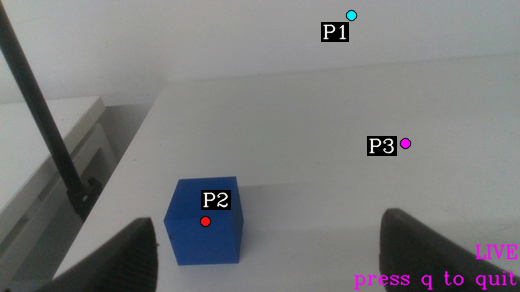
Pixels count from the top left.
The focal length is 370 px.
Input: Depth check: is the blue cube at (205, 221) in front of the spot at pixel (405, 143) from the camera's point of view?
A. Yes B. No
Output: A. Yes
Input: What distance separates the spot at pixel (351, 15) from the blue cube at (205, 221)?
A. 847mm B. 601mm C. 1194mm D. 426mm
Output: D. 426mm
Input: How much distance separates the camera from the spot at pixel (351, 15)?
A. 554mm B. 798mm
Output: A. 554mm
